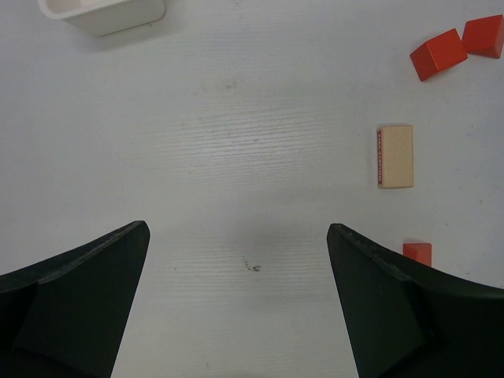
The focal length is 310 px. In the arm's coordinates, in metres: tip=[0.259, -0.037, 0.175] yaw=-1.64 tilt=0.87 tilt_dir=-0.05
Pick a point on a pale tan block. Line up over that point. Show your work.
Pale tan block: at (394, 138)
Where the gripper would land: (248, 208)
Error right in the image ≈ 0.138 m
Error up in the image ≈ 0.069 m
Image right, in the arm's axes = (cos(yaw), sin(yaw)) = (cos(-1.64), sin(-1.64)) = (-0.069, -0.998)
Image up, in the arm's axes = (-sin(yaw), cos(yaw)) = (0.998, -0.069)
Move = error right * image right + error up * image up = 0.138 * (-0.069, -0.998) + 0.069 * (0.998, -0.069) = (0.059, -0.142) m
New position = tip + move = (0.259, -0.037) + (0.059, -0.142) = (0.318, -0.179) m
Distance to move = sqrt(0.059^2 + (-0.142)^2) = 0.154 m
Lined up already (within 0.02 m)? 0.154 >= 0.02, so no
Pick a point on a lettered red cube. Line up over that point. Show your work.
Lettered red cube: at (443, 51)
Where the gripper would land: (248, 208)
Error right in the image ≈ 0.171 m
Error up in the image ≈ 0.141 m
Image right, in the arm's axes = (cos(yaw), sin(yaw)) = (cos(-1.64), sin(-1.64)) = (-0.069, -0.998)
Image up, in the arm's axes = (-sin(yaw), cos(yaw)) = (0.998, -0.069)
Move = error right * image right + error up * image up = 0.171 * (-0.069, -0.998) + 0.141 * (0.998, -0.069) = (0.129, -0.180) m
New position = tip + move = (0.259, -0.037) + (0.129, -0.180) = (0.388, -0.217) m
Distance to move = sqrt(0.129^2 + (-0.180)^2) = 0.221 m
Lined up already (within 0.02 m)? 0.221 >= 0.02, so no
